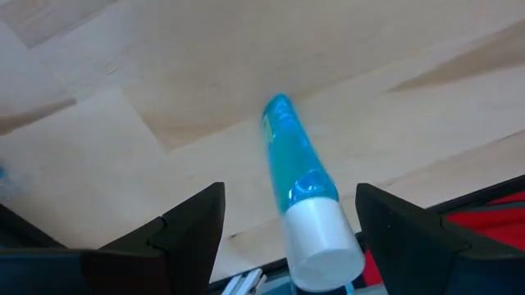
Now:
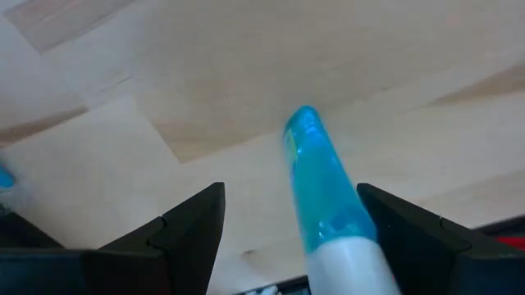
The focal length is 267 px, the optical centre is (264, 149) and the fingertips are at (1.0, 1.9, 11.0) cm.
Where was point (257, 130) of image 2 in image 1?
[237, 116]
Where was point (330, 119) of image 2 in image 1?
[301, 105]
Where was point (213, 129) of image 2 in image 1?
[197, 117]
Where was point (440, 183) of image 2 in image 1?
[405, 162]
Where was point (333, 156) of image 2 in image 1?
[304, 139]
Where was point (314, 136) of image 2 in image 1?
[287, 121]
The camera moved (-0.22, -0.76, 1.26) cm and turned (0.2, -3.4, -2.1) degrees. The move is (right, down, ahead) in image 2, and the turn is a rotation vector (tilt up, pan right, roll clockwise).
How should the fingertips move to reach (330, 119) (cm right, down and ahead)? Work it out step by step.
Same point in image 1: (301, 105)
Lens distortion: small
Without the rotation = (301, 105) rotated by (-0.2, 3.4, 2.1) degrees = (319, 107)
Disparity in y = 107 − 119 = -12 px
Pixels from centre = 107 − 149 = -42 px
Depth = (focal length × move down − pixels from centre × move ahead) ÷ disparity = (267 × (-0.76) − (-42) × 1.26) ÷ (-12) = (-202.92 − (-52.92)) ÷ (-12) = -150 ÷ (-12) = 12.5 cm
Right of the camera = (x − centre x) × depth ÷ focal length = (330 − 264) × 12.5 ÷ 267 = 3.1 cm
Down from the camera = (y − centre y) × depth ÷ focal length = (119 − 149) × 12.5 ÷ 267 = -1.4 cm
From the fingertips = (right, down, depth) − fingertips = (3.1, -1.4, 12.5) − (1.0, 1.9, 11.0) = (2.1, -3.3, 1.5) cm
Between the fingers? no
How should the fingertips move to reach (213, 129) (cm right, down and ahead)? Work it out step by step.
Same point in image 1: (197, 117)
Lens distortion: small
Without the rotation = (197, 117) rotated by (-0.2, 3.4, 2.1) degrees = (215, 116)
Disparity in y = 116 − 129 = -13 px
Pixels from centre = 116 − 149 = -33 px
Depth = (focal length × move down − pixels from centre × move ahead) ÷ disparity = (267 × (-0.76) − (-33) × 1.26) ÷ (-13) = (-202.92 − (-41.58)) ÷ (-13) = -161.34 ÷ (-13) = 12.4 cm
Right of the camera = (x − centre x) × depth ÷ focal length = (213 − 264) × 12.4 ÷ 267 = -2.4 cm
Down from the camera = (y − centre y) × depth ÷ focal length = (129 − 149) × 12.4 ÷ 267 = -0.9 cm
From the fingertips = (right, down, depth) − fingertips = (-2.4, -0.9, 12.4) − (1.0, 1.9, 11.0) = (-3.4, -2.8, 1.4) cm
Between the fingers? no
